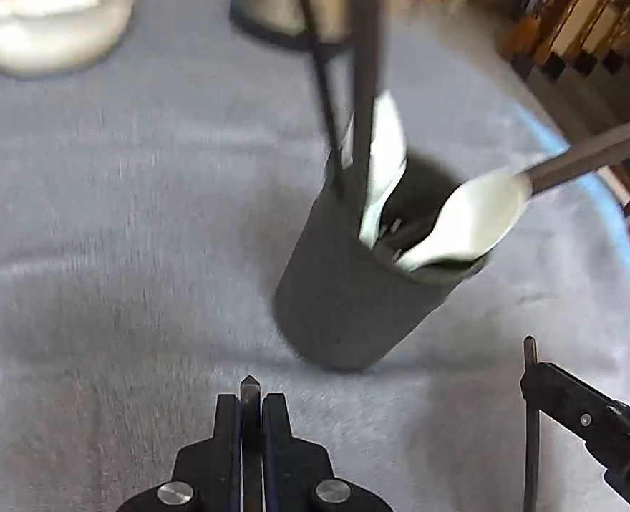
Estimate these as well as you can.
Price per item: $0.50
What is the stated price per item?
$0.50
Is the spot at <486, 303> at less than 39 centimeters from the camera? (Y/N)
Y
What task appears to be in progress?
Possibly handling utensils in a container
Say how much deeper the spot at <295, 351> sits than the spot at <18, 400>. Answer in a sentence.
How much farther the spot at <295, 351> is than the spot at <18, 400> from the camera: 6.3 centimeters.
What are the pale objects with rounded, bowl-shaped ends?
They appear to be spoons.
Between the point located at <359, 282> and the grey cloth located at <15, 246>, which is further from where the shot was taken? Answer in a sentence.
As for the grey cloth located at <15, 246> and the point located at <359, 282>, the farther away is the grey cloth.
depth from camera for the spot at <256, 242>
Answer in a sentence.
The depth of the spot at <256, 242> is 26.9 centimeters.
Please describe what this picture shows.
The picture shows a dark cup holding pale spoons and dark, stick-like utensils on a grey cloth surface, with black gripper parts visible near the lower edge.
